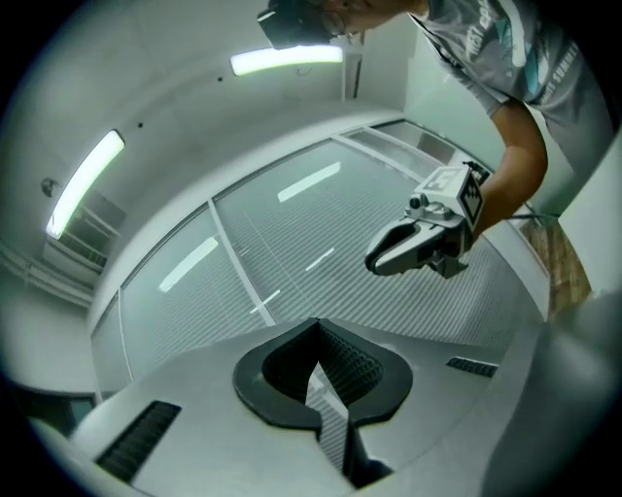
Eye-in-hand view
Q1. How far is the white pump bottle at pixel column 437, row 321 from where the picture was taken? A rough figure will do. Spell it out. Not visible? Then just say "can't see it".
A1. can't see it

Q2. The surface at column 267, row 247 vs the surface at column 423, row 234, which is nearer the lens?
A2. The surface at column 423, row 234.

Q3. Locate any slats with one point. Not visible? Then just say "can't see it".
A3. column 292, row 243

